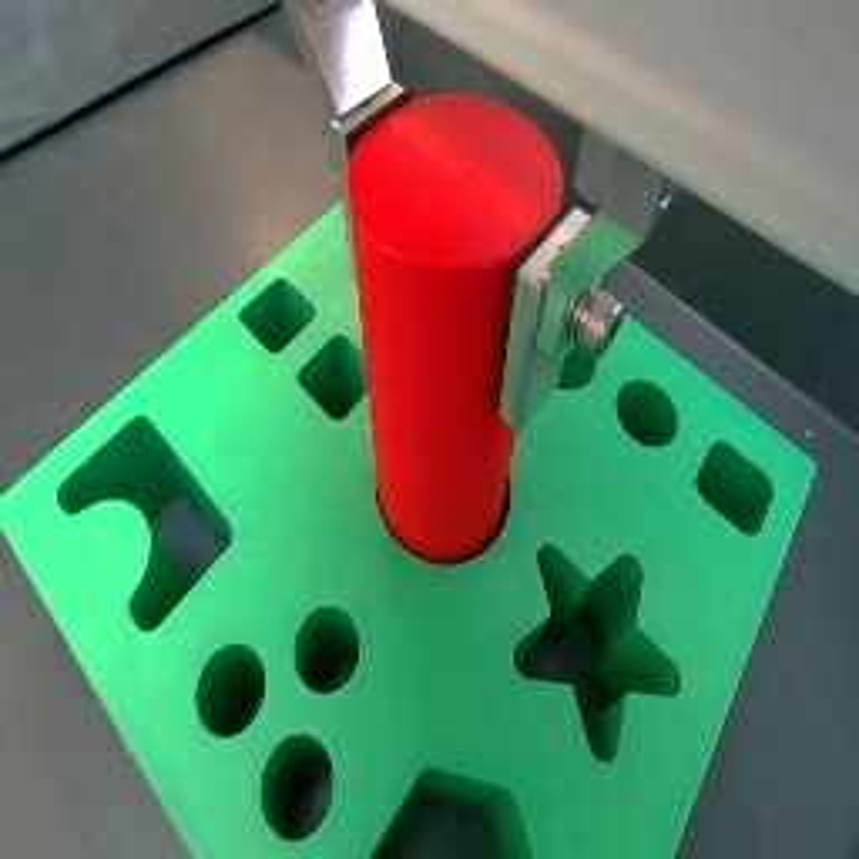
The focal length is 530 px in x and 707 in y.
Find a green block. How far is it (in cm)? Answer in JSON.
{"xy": [283, 726], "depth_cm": 16.2}
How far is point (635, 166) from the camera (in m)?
0.089
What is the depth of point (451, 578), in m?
0.181
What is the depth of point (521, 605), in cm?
17.9
